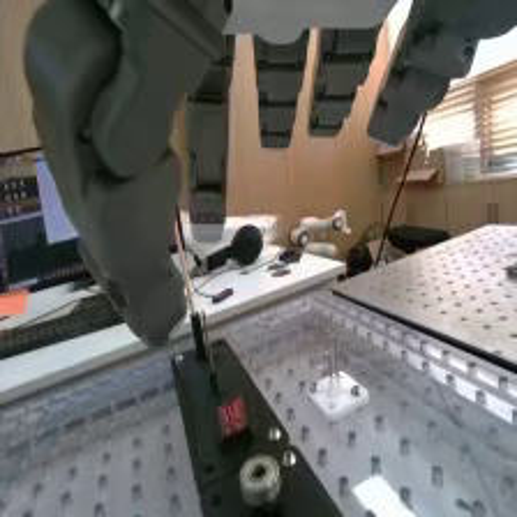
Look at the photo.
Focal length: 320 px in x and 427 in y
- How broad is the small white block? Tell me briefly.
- Something like 34 mm.
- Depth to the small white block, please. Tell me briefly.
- It's about 254 mm away.
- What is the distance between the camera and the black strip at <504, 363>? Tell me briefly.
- About 263 mm.
